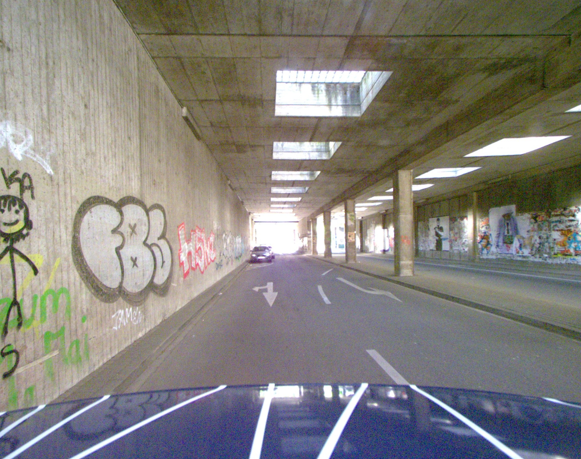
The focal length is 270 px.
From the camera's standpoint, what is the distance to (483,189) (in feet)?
58.7

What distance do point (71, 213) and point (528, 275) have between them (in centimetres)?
1638

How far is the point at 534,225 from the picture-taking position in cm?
1483

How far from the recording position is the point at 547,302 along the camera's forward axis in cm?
717

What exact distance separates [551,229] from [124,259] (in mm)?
17803

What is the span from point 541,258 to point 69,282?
61.5ft

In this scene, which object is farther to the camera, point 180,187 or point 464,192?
point 464,192

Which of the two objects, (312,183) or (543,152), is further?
(312,183)

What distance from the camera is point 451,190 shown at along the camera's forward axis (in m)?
19.7

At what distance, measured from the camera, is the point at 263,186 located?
16026 mm

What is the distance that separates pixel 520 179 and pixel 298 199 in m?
13.5

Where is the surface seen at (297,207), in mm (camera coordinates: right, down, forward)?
(488, -1990, 26273)

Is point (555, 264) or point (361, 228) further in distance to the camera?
point (361, 228)

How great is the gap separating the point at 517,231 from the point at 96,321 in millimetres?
19252

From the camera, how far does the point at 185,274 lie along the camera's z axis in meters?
6.63

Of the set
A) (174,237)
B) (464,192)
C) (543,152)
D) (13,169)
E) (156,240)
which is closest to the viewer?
(13,169)

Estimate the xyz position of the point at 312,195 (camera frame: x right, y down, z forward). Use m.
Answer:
(1.38, -2.30, 19.22)

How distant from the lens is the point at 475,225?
18564mm

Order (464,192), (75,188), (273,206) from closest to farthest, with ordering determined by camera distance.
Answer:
(75,188) < (464,192) < (273,206)

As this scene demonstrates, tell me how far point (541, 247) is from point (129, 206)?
1799 cm

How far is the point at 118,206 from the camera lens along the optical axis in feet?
12.4

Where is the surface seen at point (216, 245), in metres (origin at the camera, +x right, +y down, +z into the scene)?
(-3.03, 0.65, 10.74)

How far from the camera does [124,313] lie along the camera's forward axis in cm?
380
